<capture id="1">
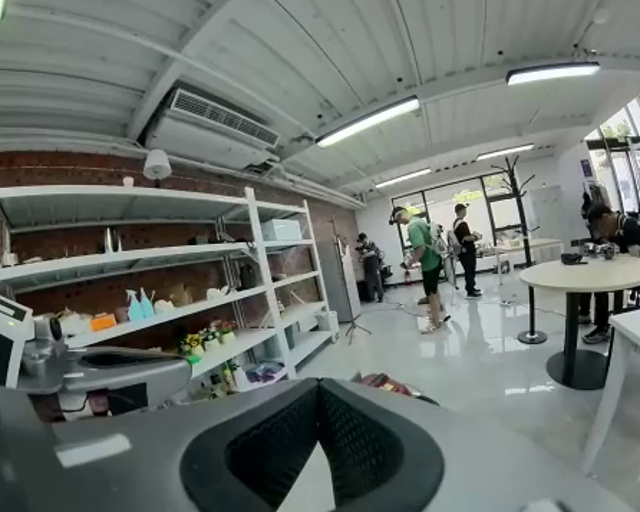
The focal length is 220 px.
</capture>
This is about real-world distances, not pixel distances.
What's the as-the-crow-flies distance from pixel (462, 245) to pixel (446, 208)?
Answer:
2.39m
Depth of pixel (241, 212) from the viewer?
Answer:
2.35m
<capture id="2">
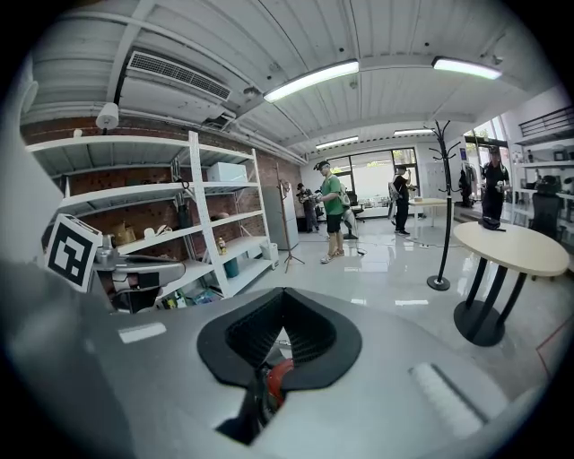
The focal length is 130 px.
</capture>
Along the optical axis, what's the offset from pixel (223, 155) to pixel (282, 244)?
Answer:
1.52m
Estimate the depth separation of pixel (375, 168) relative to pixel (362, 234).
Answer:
1.06m
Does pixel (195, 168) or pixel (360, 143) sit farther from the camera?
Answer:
pixel (360, 143)
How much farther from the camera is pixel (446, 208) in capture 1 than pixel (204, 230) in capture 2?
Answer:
3.96m
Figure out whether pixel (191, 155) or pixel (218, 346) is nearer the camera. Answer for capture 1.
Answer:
pixel (218, 346)
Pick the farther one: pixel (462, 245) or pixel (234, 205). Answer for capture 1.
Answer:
pixel (462, 245)
